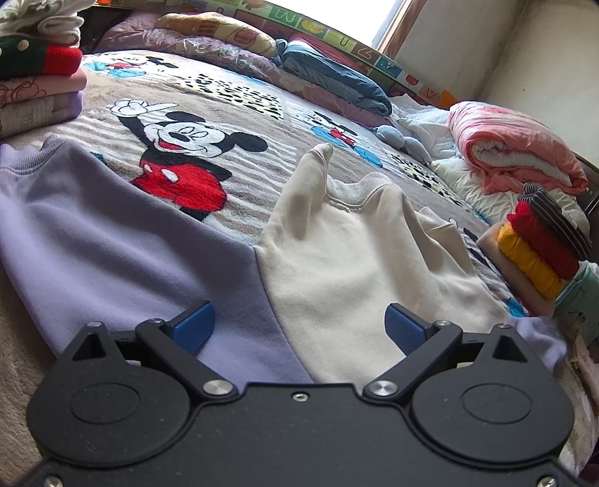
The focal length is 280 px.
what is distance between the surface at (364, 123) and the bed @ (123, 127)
103.6 centimetres
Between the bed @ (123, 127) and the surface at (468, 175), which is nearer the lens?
the bed @ (123, 127)
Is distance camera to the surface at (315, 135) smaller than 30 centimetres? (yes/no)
no
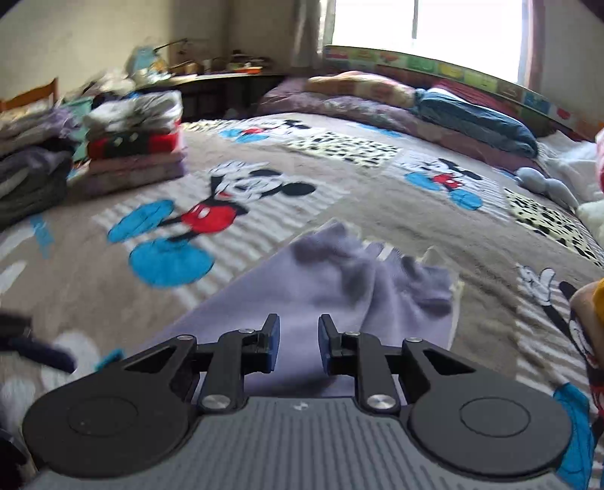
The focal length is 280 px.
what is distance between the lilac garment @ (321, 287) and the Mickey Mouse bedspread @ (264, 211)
18.4 centimetres
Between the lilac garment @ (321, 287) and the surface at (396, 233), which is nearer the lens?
the lilac garment @ (321, 287)
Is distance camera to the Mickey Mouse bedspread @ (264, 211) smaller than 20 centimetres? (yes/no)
no
